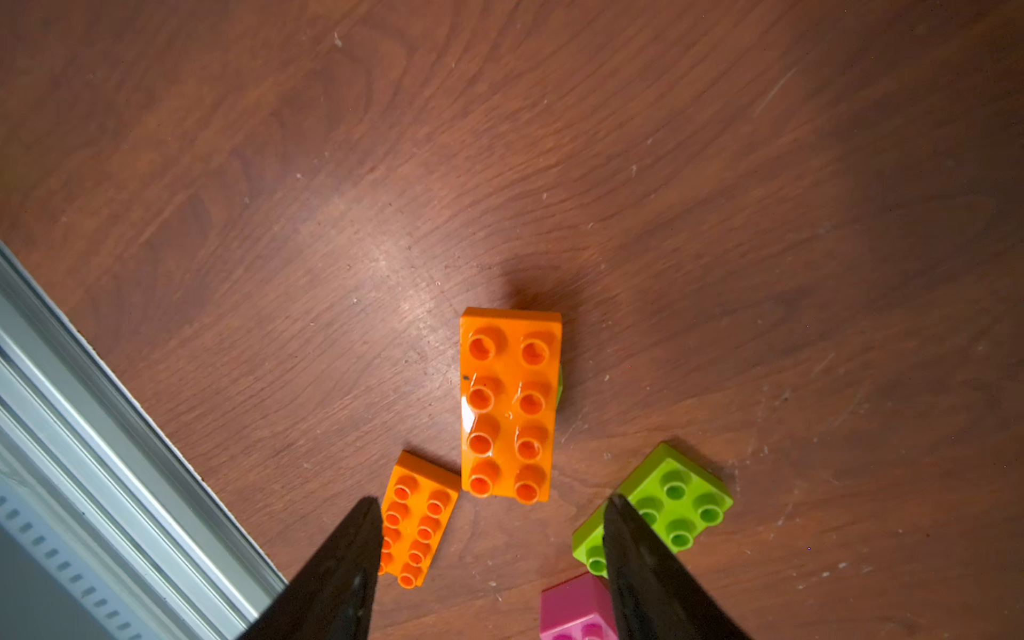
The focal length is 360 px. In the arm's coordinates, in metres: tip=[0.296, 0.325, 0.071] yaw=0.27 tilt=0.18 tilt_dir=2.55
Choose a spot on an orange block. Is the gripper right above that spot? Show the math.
Orange block: pixel (508, 404)
Where the gripper would land: (508, 448)
Error right in the picture ≈ -0.001 m
Error up in the picture ≈ 0.016 m
Picture right, in the arm's axes = (cos(yaw), sin(yaw)) = (cos(0.27), sin(0.27)) = (0.964, 0.267)
Picture up, in the arm's axes = (-sin(yaw), cos(yaw)) = (-0.267, 0.964)
Move = error right · picture right + error up · picture up = -0.001 · (0.964, 0.267) + 0.016 · (-0.267, 0.964) = (-0.005, 0.015) m
New position = tip + move = (0.296, 0.325) + (-0.005, 0.015) = (0.291, 0.340) m
Length of the move = √((-0.005)² + 0.015²) = 0.016 m
Lined up (within 0.02 m)? 0.016 < 0.02, so yes
